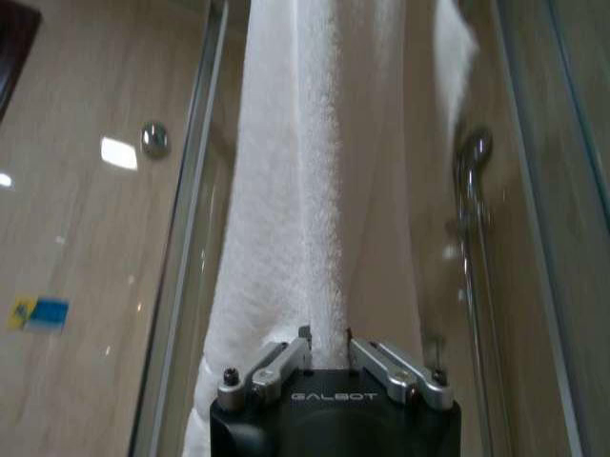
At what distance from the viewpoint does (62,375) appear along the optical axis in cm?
92.1

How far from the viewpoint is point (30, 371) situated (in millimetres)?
902

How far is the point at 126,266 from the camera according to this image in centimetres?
103.3

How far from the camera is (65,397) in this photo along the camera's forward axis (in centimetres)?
91.1

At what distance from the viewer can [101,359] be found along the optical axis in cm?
95.5

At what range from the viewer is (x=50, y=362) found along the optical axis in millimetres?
921

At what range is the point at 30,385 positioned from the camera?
2.936 ft

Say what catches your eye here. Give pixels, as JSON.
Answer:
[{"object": "cloth", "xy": [315, 190]}]

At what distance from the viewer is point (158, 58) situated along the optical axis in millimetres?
1215
